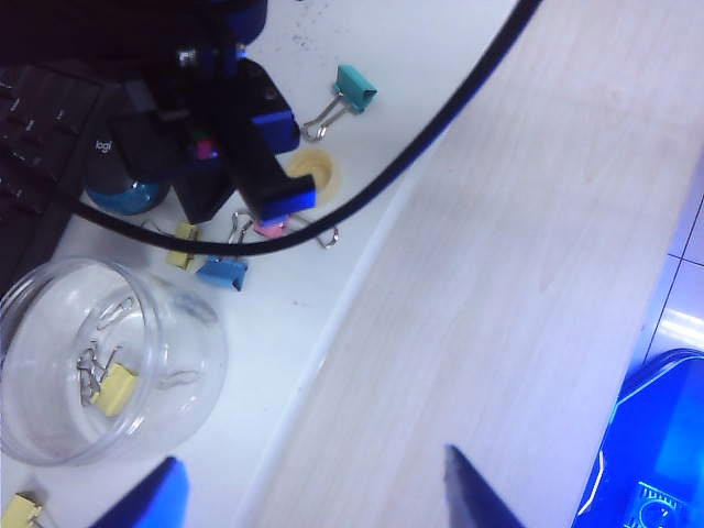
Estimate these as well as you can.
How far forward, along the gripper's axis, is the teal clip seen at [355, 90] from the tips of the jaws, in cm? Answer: 24.4 cm
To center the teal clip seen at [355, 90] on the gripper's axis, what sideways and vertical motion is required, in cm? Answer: 0.4 cm to the right, 2.7 cm up
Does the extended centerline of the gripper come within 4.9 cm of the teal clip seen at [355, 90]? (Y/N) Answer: Y
